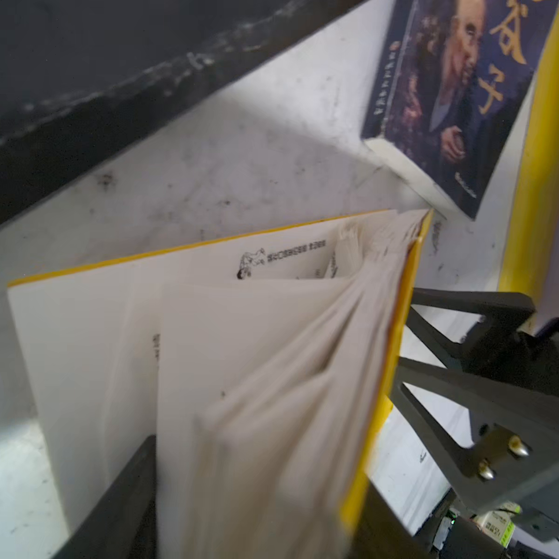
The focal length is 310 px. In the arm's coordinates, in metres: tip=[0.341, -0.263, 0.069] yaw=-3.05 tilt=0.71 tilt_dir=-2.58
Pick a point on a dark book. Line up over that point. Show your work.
Dark book: pixel (463, 49)
Spot straight below the gripper: (172, 390)
Offset right in the image ≈ 0.192 m
Offset up in the image ≈ 0.165 m
Image right, in the arm's axes = (cos(yaw), sin(yaw)) = (cos(-3.05), sin(-3.05)) = (-0.996, -0.091)
Image up, in the arm's axes = (-sin(yaw), cos(yaw)) = (0.091, -0.996)
Move = offset right × image right + offset up × image up = 0.192 × (-0.996, -0.091) + 0.165 × (0.091, -0.996) = (-0.176, -0.182) m
New position = tip + move = (0.341, -0.263) + (-0.176, -0.182) = (0.165, -0.445) m
Length of the move = √((-0.176)² + (-0.182)²) = 0.253 m
Lined up before moving (within 0.02 m)? 0.253 ≥ 0.02, so no
